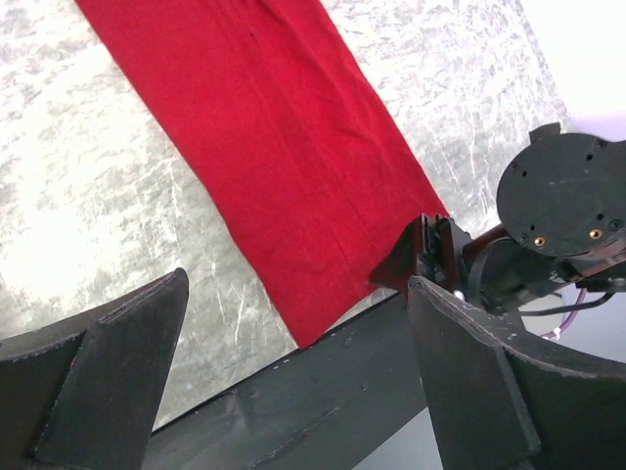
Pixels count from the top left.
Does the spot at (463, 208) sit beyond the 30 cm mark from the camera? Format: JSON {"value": true}
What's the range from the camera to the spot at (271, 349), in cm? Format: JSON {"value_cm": 34.2}
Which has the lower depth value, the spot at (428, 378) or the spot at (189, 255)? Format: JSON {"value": "spot at (428, 378)"}
